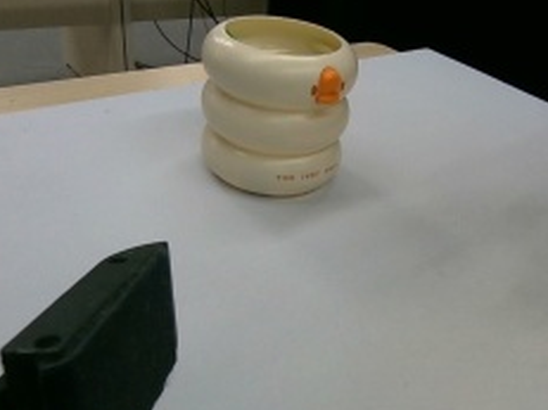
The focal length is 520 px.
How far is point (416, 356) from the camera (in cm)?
26.7
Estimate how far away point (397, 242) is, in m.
0.343
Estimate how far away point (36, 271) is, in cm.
27.2
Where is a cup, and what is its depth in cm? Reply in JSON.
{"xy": [281, 103], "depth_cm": 31.4}
